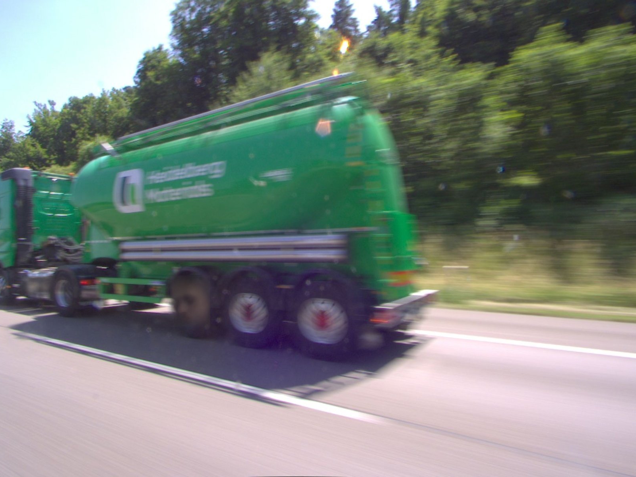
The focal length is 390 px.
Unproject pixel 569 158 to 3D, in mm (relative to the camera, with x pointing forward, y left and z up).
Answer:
(17646, -10846, 3307)

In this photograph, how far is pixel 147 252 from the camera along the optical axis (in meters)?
8.11

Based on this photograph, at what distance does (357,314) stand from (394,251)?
3.03ft

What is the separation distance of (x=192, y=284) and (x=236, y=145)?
2.36 meters

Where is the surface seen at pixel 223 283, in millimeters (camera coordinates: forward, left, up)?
(6217, 1537, -699)

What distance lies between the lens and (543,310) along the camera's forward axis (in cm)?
935

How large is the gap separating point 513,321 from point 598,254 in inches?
229

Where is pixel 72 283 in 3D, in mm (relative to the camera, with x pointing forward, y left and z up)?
(8776, 5746, -1008)

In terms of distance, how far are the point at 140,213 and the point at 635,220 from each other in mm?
13872

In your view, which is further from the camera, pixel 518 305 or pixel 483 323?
pixel 518 305

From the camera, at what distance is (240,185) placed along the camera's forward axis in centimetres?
605

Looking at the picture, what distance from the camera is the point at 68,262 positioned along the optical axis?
1042 cm

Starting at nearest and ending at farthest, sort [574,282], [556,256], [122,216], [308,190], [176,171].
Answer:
[308,190]
[176,171]
[122,216]
[574,282]
[556,256]

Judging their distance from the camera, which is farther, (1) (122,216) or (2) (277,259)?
(1) (122,216)

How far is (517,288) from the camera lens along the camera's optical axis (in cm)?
1172

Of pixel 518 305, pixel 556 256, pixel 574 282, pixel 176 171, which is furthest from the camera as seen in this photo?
pixel 556 256

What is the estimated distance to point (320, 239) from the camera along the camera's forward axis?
17.5ft

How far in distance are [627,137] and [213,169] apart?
16.1m

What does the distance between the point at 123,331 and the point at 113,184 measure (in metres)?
2.93

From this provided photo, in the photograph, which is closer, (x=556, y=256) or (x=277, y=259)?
(x=277, y=259)

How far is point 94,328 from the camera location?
23.9 feet

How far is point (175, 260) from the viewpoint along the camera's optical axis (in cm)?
697

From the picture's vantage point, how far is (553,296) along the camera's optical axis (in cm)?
1103
